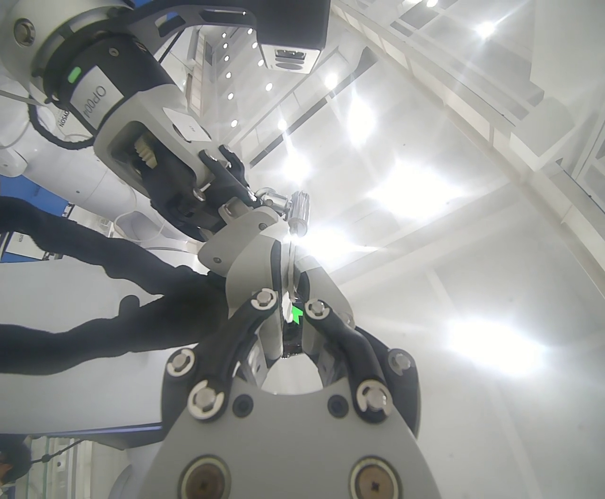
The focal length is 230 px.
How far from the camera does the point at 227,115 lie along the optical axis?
6079 mm

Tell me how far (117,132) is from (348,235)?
490.2 cm

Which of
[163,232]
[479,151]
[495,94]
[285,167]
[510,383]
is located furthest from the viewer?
[285,167]

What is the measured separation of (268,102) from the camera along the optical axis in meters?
5.635

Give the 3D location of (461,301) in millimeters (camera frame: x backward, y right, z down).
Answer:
(-3350, 2558, 801)

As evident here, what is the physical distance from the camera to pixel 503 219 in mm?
3346

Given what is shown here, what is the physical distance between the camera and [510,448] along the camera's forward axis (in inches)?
89.43

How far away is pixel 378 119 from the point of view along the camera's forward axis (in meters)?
4.684

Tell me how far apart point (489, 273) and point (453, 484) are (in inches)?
110.49

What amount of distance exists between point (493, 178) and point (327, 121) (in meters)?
3.516

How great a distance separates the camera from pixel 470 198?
3.676 metres

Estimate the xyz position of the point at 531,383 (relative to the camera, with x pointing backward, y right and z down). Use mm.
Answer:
(-2461, 2878, 1636)

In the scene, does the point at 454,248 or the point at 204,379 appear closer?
the point at 204,379

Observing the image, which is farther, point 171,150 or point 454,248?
point 454,248

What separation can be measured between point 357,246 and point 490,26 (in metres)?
4.255

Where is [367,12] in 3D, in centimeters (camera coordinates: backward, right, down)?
(-424.9, 151.1, -483.2)

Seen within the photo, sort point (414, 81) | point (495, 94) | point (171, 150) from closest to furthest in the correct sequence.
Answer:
point (171, 150) → point (495, 94) → point (414, 81)

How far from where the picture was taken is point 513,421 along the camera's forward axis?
93.59 inches

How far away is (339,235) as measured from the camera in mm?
4941

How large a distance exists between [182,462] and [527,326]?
168.38 inches

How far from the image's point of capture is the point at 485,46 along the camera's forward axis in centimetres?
321.5

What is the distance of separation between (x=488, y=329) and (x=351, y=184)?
3479mm

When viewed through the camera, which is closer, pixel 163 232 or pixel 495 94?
pixel 163 232
